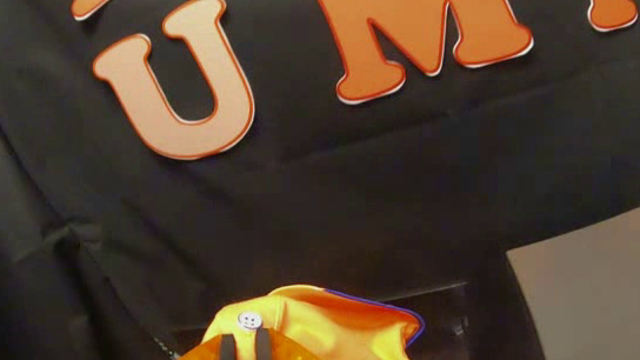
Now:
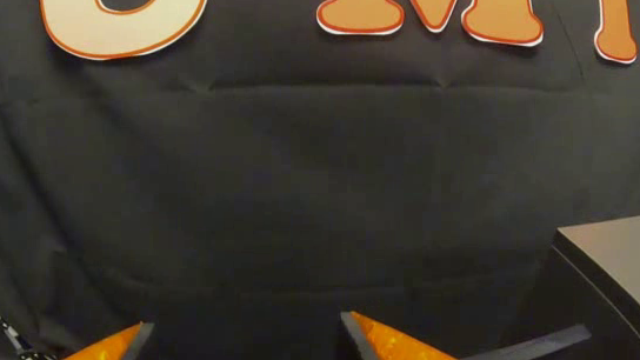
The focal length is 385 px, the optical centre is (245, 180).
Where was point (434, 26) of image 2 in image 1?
[432, 70]
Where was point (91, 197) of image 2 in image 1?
[220, 250]
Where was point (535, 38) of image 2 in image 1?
[527, 44]
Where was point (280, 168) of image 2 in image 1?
[350, 207]
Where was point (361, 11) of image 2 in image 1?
[370, 79]
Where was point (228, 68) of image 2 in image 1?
[289, 146]
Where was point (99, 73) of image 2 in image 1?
[195, 166]
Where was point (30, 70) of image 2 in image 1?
[141, 170]
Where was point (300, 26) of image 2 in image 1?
[329, 103]
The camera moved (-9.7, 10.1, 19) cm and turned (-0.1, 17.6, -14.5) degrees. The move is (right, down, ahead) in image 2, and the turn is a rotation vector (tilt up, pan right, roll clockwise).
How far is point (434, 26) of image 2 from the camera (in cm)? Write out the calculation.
In image 1: (432, 70)
Lens distortion: too large to triangulate
Depth ~ 46.9 cm
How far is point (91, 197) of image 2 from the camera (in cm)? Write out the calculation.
In image 1: (220, 250)
Lens distortion: too large to triangulate
Depth ~ 63.8 cm
